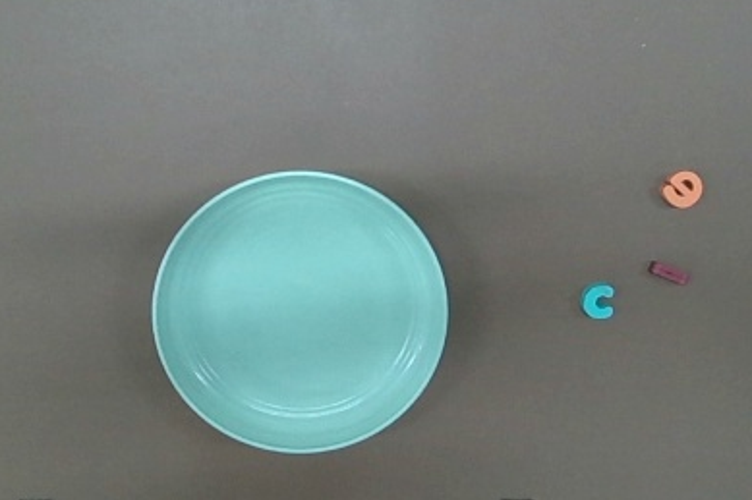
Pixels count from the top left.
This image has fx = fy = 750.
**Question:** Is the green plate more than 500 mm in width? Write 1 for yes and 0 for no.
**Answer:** 0

